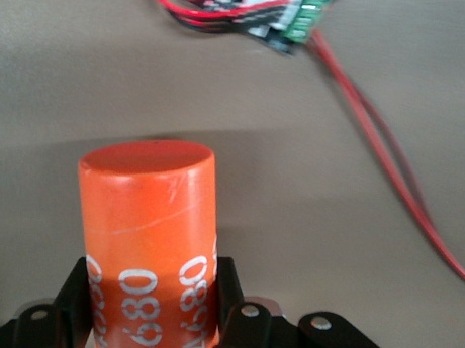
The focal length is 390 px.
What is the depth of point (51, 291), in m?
0.190
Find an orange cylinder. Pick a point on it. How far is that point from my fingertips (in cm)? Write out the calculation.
Where the fingertips would meet: pixel (156, 278), depth: about 16.4 cm
Orange cylinder: pixel (148, 191), depth: about 11.0 cm
Ahead = object depth - fingertip depth = 11.0 - 16.4 = -5.4 cm
Right of the fingertips: about 0.1 cm
Down from the fingertips: about -4.5 cm
Distance = sqrt(ahead^2 + right^2 + down^2) = sqrt((-5.4)^2 + 0.1^2 + (-4.5)^2) = 7.0 cm
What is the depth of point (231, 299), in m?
0.126
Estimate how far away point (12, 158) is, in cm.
17.3
